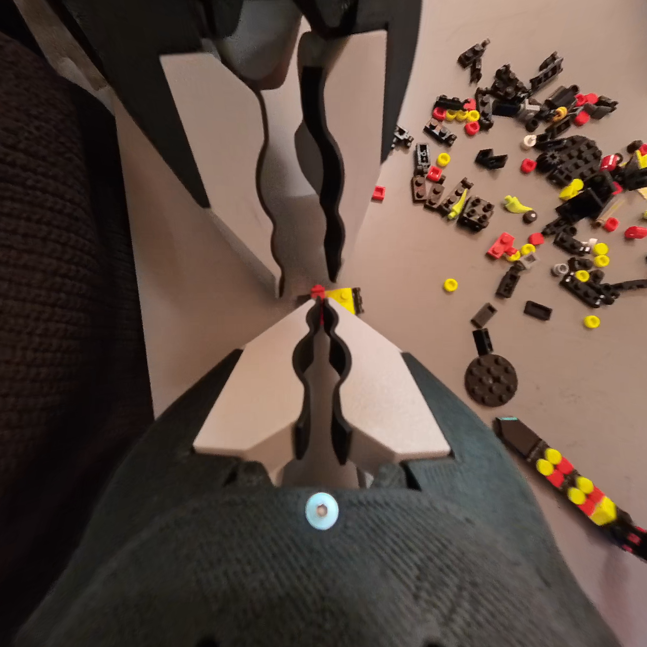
Of pixel column 286, row 153 and pixel column 129, row 470, the lower depth value goes to pixel column 129, row 470.
Comparing how far the table at column 402, row 315 and pixel column 293, row 350 are from the camera, the nearer is pixel column 293, row 350.
Given pixel column 119, row 301 and pixel column 6, row 314, the farther one from the lens is pixel column 119, row 301.
The distance between the lens and pixel column 503, row 153 is 18.6 cm.
The distance from the camera to pixel column 126, row 29 comes out to 6.5 cm.
